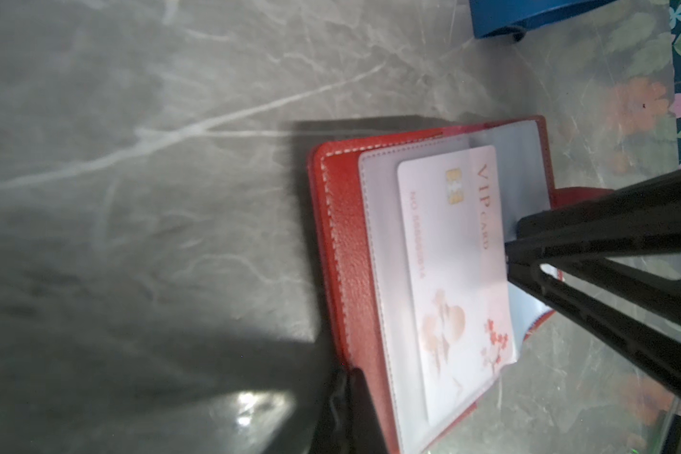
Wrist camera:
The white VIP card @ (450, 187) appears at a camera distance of 115 mm.
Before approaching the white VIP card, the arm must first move 34 mm to the right and 40 mm up.
